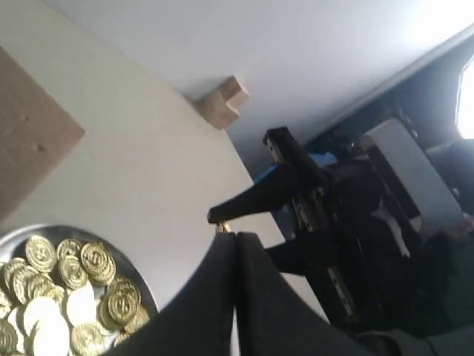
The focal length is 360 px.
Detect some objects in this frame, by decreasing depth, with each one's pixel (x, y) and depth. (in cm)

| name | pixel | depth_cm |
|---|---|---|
| wooden block | [213, 107] | 101.9 |
| wooden block | [232, 91] | 100.8 |
| round metal tray | [12, 244] | 30.7 |
| wooden block | [36, 133] | 25.7 |

